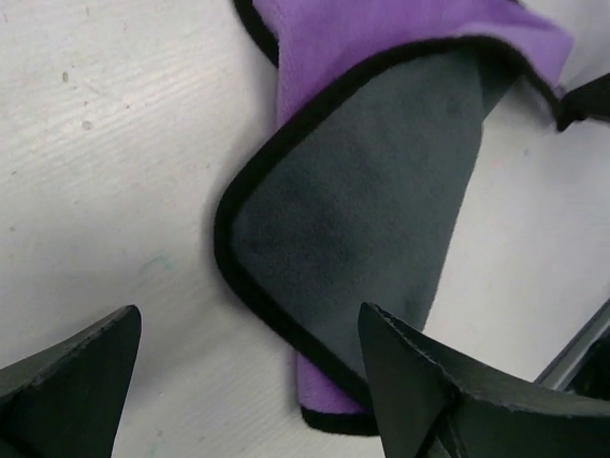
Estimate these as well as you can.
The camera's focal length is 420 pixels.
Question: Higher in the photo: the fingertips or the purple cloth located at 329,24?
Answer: The purple cloth located at 329,24.

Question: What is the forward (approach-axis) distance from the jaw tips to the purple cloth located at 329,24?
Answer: 11.3 cm.

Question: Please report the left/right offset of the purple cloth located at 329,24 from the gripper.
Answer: Right 3.4 cm.

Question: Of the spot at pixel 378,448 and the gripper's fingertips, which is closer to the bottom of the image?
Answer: The spot at pixel 378,448.

